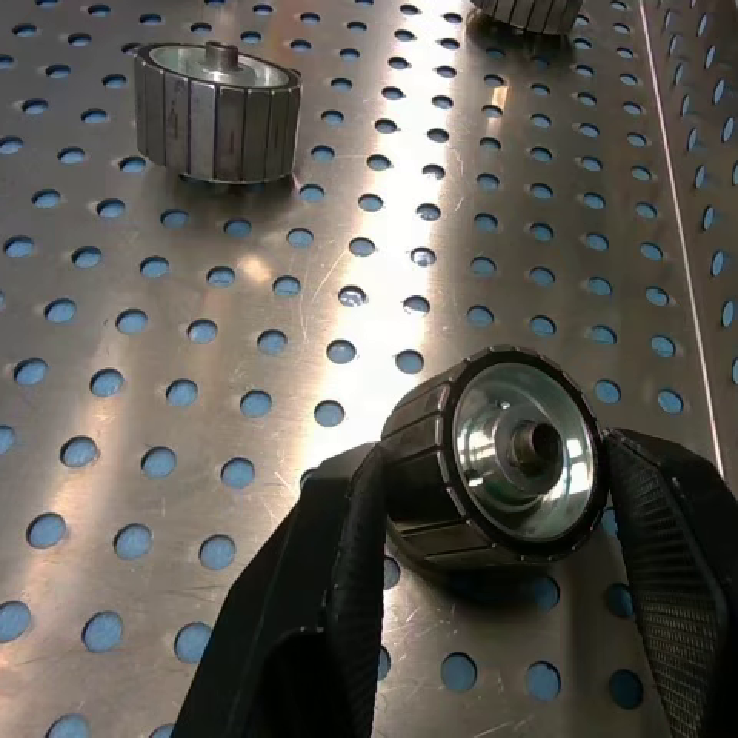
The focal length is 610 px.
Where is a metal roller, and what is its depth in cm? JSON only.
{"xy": [216, 108], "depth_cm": 13.1}
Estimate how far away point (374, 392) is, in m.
0.129
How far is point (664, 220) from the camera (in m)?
0.172
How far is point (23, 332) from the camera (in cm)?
12.3
